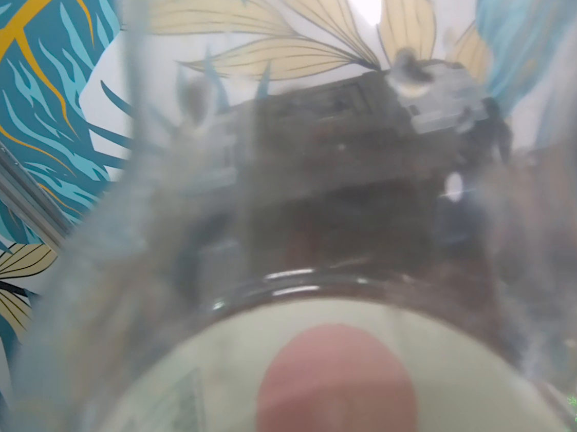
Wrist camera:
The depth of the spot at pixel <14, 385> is 0.344m.
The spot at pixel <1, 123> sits 0.493m from the camera.
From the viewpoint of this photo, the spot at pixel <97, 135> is 0.513m away.
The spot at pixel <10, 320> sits 0.501m from the camera.
